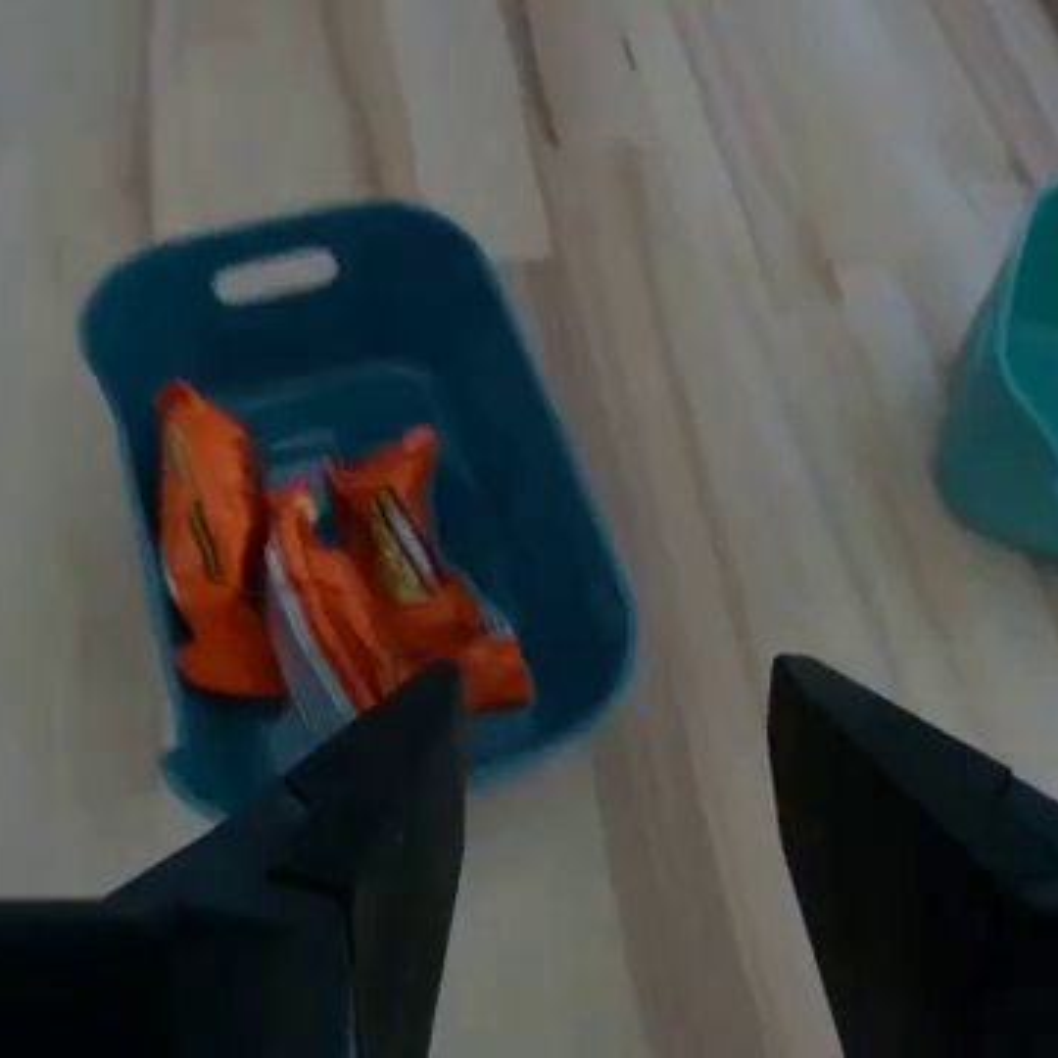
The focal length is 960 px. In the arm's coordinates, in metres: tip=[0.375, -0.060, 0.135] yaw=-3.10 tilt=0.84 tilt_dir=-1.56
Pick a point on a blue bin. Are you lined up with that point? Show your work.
Blue bin: pixel (556, 589)
Going straight down, the gripper lands at: (525, 883)
Gap right in the image ≈ 0.007 m
Gap up in the image ≈ 0.067 m
Image right, in the arm's axes = (cos(yaw), sin(yaw)) = (cos(-3.10), sin(-3.10)) = (-0.999, -0.042)
Image up, in the arm's axes = (-sin(yaw), cos(yaw)) = (0.042, -0.999)
Move = gap right × image right + gap up × image up = 0.007 × (-0.999, -0.042) + 0.067 × (0.042, -0.999) = (-0.004, -0.067) m
New position = tip + move = (0.375, -0.060) + (-0.004, -0.067) = (0.371, -0.127) m
Length of the move = √((-0.004)² + (-0.067)²) = 0.067 m
Lined up (within 0.02 m)? 0.067 ≥ 0.02, so no
